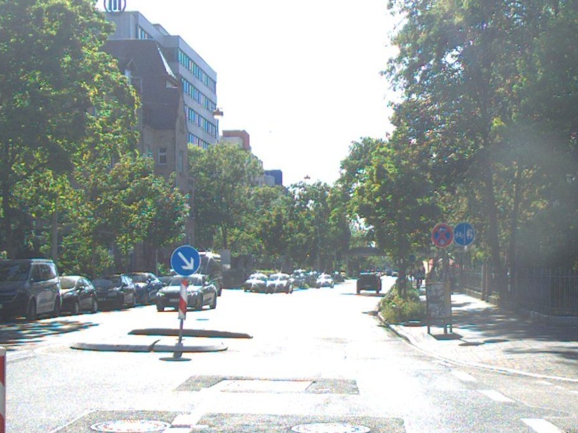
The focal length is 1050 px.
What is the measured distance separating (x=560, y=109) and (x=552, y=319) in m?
6.89

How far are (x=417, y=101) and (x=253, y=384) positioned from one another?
2981 cm

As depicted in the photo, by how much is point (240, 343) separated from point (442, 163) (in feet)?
73.5

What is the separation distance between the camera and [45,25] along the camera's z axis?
1204 inches

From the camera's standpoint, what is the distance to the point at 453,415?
440 inches

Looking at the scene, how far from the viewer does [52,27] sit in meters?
32.1

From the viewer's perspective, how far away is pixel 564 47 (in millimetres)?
29716

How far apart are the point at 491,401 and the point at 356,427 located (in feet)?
8.85

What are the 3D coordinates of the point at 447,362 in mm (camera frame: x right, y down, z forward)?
(2835, 2484, 18592)

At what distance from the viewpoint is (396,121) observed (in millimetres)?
43772

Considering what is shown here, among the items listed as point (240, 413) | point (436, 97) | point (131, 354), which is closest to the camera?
point (240, 413)

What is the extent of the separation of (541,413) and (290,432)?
117 inches

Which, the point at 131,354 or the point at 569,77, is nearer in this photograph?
the point at 131,354

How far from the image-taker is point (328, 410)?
38.3 feet

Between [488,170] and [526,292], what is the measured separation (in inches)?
358

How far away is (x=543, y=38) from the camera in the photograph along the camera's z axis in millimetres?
30493

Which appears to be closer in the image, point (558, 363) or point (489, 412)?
point (489, 412)

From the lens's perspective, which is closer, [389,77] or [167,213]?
[389,77]

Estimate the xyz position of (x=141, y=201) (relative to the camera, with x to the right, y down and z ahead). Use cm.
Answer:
(-734, -70, 5343)

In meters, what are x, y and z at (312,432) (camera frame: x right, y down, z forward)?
(0.22, 1.97, 9.99)

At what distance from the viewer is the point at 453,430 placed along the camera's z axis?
10.2 metres

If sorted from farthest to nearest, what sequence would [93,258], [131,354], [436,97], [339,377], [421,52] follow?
1. [93,258]
2. [436,97]
3. [421,52]
4. [131,354]
5. [339,377]

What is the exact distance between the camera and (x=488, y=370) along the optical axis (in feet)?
55.8
